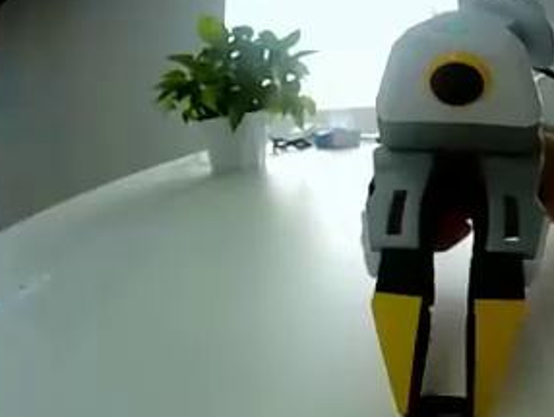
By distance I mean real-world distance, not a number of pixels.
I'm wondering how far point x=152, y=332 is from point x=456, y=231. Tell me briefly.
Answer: That's roughly 0.200 meters.
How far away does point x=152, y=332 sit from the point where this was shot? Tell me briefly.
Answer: 0.252 meters.
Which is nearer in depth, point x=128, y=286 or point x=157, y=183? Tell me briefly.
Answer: That's point x=128, y=286.
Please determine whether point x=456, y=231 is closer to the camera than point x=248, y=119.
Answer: yes
